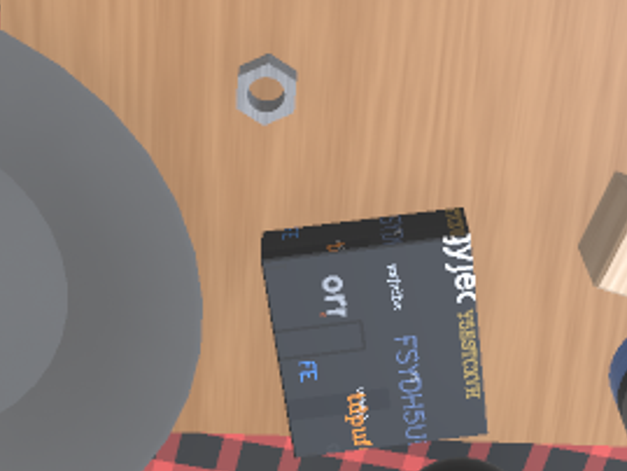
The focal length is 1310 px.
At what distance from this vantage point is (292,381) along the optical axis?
47.0 cm

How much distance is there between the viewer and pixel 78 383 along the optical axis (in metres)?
0.486

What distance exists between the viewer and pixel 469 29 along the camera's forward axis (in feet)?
1.419

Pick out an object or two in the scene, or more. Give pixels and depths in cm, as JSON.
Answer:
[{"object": "nut", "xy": [257, 106], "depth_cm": 43.7}]

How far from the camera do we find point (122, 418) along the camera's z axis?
486 mm

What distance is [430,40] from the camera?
43.4 cm
